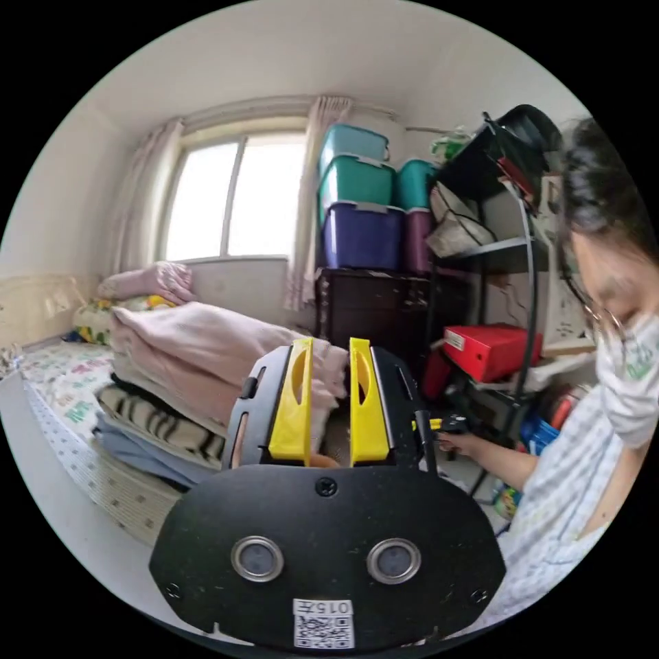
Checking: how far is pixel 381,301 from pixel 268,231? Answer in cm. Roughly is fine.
173 cm
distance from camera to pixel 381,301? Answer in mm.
1182 mm
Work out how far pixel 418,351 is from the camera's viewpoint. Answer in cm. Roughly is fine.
125 cm
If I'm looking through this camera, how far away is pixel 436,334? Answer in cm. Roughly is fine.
117 cm
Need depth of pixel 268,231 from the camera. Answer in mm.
2050 mm
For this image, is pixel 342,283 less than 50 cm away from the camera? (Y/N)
N
